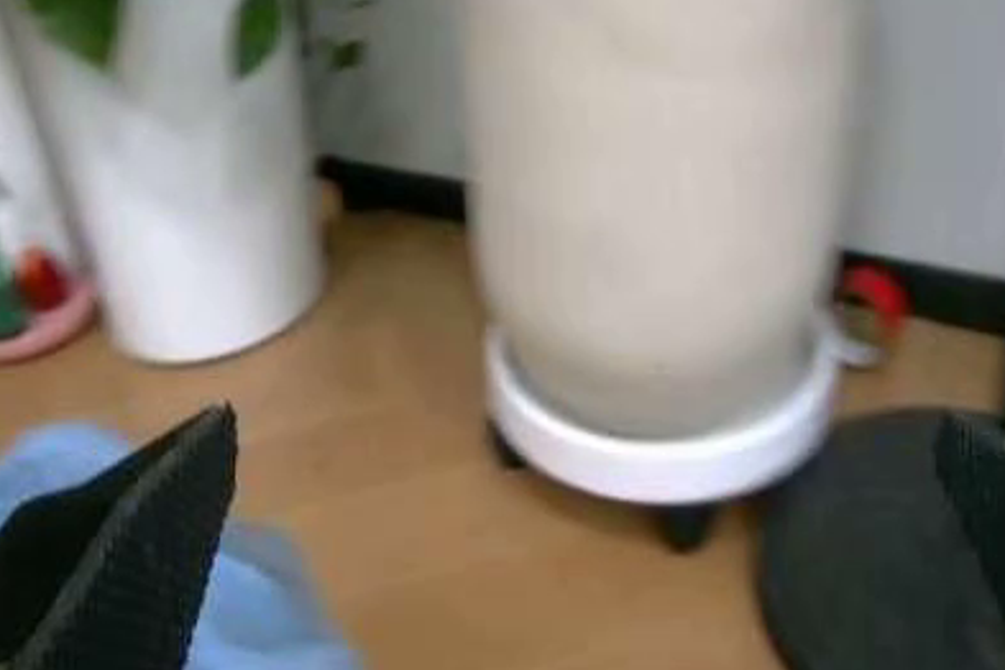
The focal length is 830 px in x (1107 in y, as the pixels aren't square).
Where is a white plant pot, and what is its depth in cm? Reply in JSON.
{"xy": [663, 3], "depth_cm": 64.9}
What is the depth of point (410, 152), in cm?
151.5
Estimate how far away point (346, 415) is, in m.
1.120
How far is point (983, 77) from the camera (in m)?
1.006
